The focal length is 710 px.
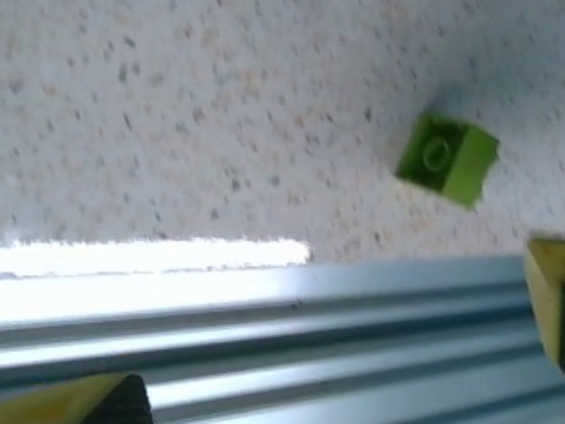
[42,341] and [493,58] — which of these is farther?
[493,58]

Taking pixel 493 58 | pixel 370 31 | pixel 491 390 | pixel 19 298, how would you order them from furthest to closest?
pixel 491 390 > pixel 493 58 > pixel 370 31 > pixel 19 298

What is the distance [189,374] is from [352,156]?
0.345ft

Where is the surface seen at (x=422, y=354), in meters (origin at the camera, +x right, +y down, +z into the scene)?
(0.068, 0.068, 0.341)

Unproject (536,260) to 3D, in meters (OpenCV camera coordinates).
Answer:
(0.084, 0.016, 0.227)

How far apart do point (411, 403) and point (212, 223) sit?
14.9cm

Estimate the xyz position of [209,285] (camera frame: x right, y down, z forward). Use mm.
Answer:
(-27, 27, 273)

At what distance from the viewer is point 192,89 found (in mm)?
244

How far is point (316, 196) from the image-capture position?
0.925 feet

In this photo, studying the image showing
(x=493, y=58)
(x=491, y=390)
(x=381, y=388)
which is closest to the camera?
(x=493, y=58)

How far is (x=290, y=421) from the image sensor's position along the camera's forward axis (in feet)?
1.013

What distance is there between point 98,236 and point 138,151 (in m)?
0.031

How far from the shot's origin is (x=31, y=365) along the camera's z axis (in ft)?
0.818

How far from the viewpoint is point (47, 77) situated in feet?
0.726

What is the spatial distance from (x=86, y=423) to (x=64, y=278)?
17.1cm

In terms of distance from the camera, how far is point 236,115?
25.5 cm

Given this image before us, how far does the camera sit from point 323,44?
26.3 centimetres

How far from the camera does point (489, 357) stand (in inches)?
14.44

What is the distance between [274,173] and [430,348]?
132 millimetres

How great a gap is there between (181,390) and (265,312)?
1.67 inches

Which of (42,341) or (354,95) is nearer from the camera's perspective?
(42,341)

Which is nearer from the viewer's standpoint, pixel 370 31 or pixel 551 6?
pixel 370 31

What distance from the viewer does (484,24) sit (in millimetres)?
299
